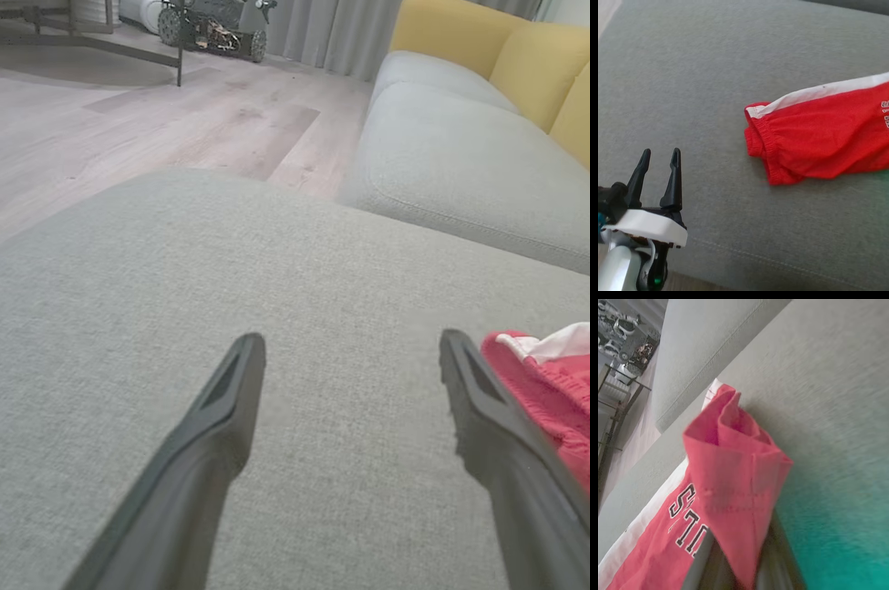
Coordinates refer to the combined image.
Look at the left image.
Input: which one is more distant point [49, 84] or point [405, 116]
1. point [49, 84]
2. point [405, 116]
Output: 1
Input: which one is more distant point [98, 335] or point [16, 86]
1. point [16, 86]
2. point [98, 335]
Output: 1
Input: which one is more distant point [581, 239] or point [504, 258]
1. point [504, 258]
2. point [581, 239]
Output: 2
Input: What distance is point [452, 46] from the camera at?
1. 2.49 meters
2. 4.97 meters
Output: 1
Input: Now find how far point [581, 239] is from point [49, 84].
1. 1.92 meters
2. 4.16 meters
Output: 1
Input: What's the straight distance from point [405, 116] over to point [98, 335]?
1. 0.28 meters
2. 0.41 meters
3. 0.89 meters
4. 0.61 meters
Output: 3
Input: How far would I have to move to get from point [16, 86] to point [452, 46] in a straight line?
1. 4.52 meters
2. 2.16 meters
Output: 2
